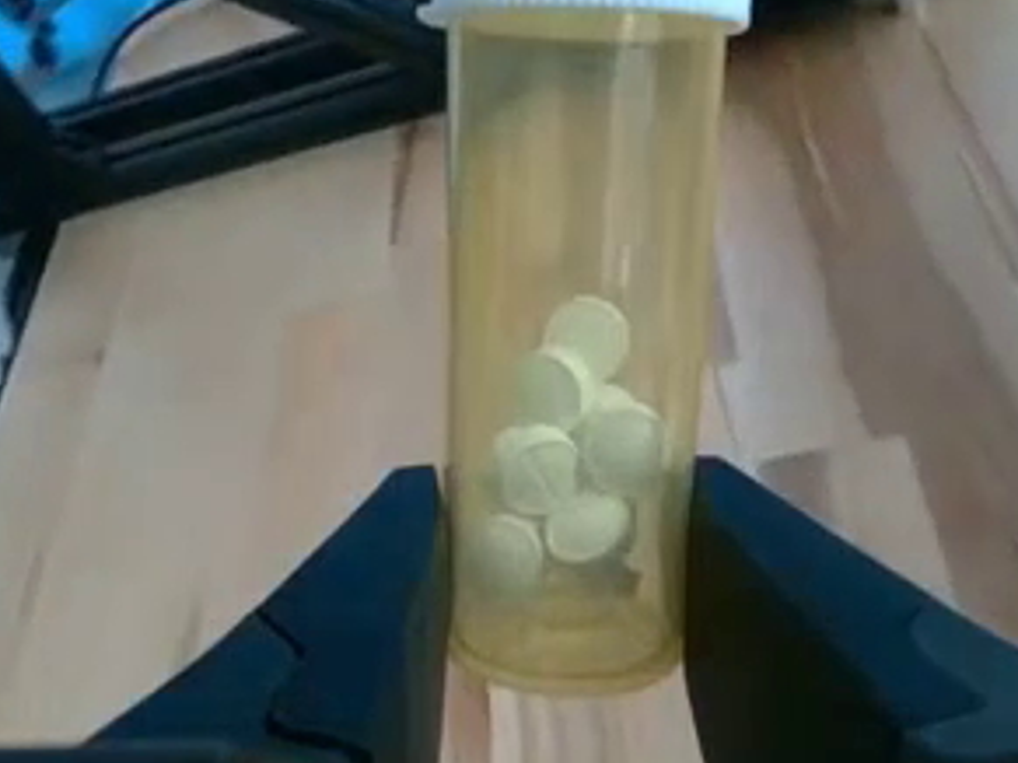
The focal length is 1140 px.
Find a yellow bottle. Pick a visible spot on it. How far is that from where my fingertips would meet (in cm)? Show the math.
Where the fingertips would meet: at (566, 509), depth ≈ 10.9 cm
Yellow bottle: at (592, 1), depth ≈ 8.8 cm
Ahead = object depth − fingertip depth = 8.8 − 10.9 = -2.1 cm
Right of the fingertips ≈ 0.0 cm
Down from the fingertips ≈ -4.3 cm
Total distance = √(ahead² + right² + down²) = √((-2.1)² + 0.0² + (-4.3)²) = 4.8 cm
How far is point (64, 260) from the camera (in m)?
0.547
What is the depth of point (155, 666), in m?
0.374
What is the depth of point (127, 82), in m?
0.624
